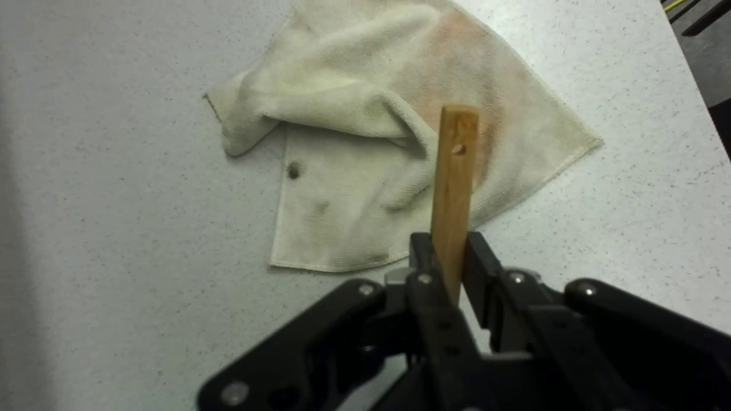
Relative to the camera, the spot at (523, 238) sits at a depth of 32.5 centimeters.
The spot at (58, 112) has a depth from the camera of 39.9 centimeters.
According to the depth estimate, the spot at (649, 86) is 32.2 centimeters from the camera.
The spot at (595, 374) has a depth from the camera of 8.0 centimeters.
